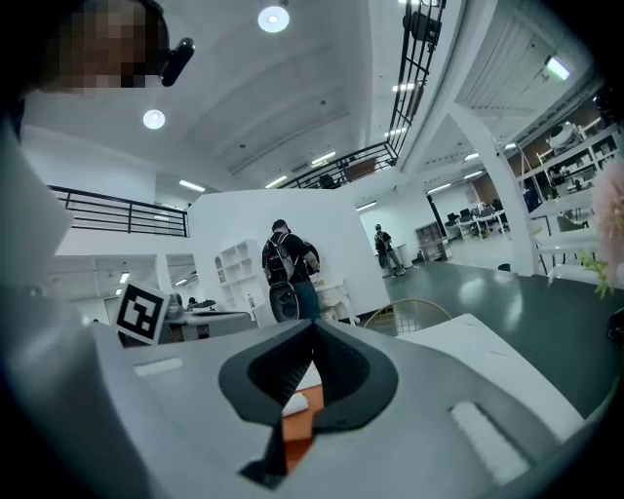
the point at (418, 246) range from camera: 4.05 metres
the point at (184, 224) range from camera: 3.29 metres
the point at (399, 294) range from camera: 2.45 metres
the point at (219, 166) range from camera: 5.05 metres
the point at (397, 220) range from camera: 4.29 metres
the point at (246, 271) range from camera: 2.47 metres
